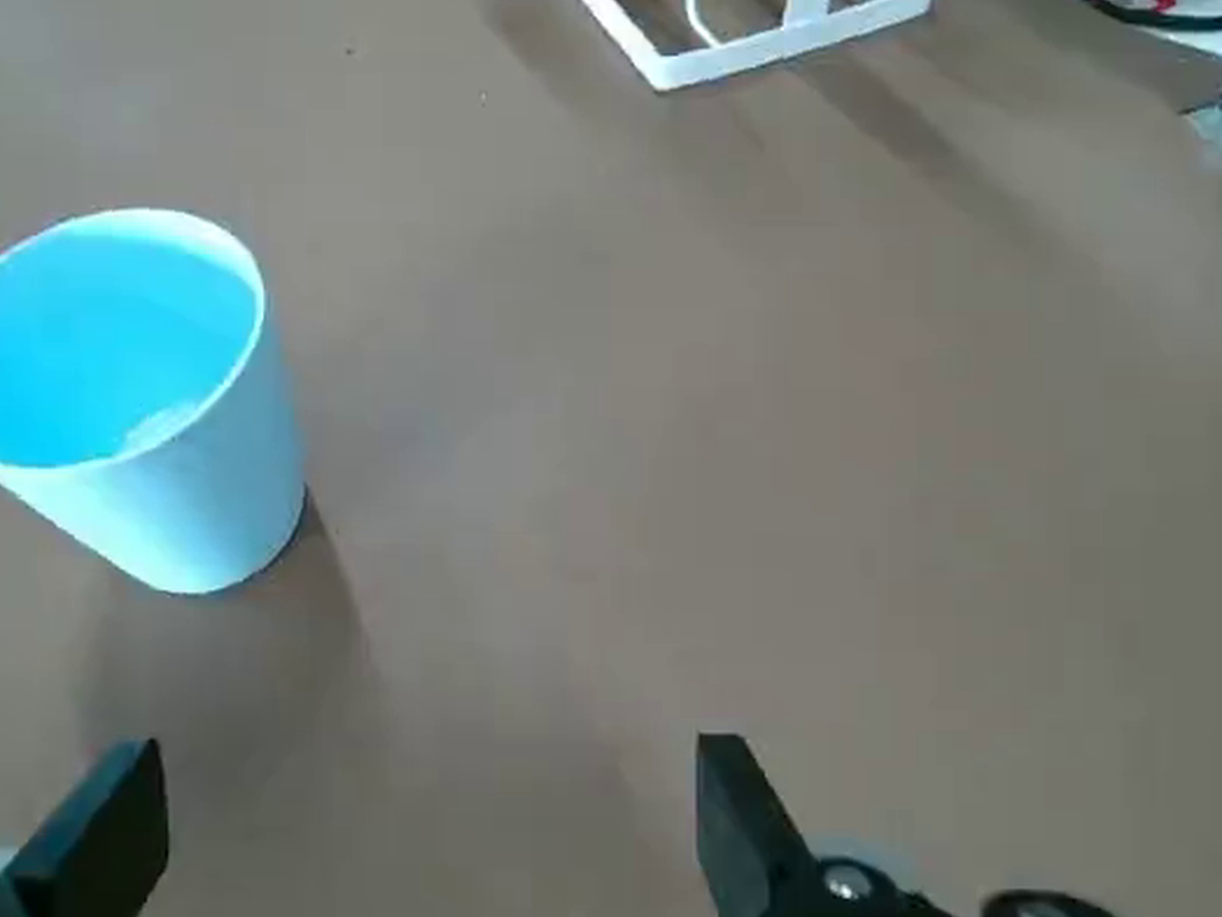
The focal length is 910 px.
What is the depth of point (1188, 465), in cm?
25.5
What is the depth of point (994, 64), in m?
0.363
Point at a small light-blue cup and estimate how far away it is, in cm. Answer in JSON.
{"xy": [103, 365], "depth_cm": 24.5}
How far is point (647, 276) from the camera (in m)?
0.310
